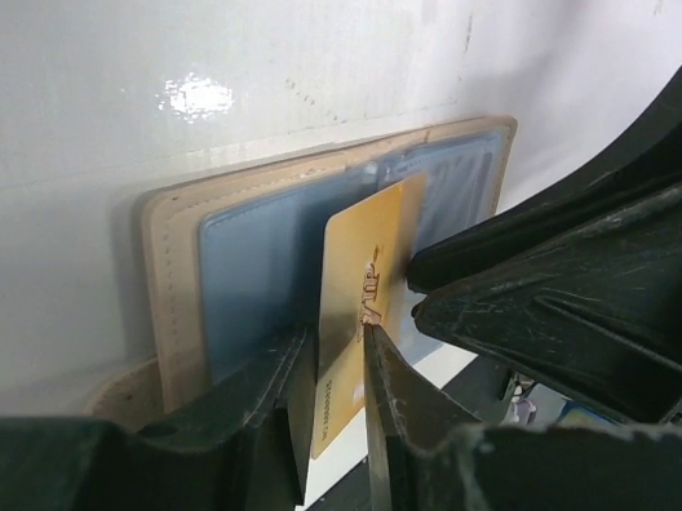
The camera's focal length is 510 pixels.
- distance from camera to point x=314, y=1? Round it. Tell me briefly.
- It's about 0.11 metres away.
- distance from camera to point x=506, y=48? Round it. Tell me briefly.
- It's about 0.19 metres away.
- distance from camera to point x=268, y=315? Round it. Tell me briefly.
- It's about 0.14 metres away.
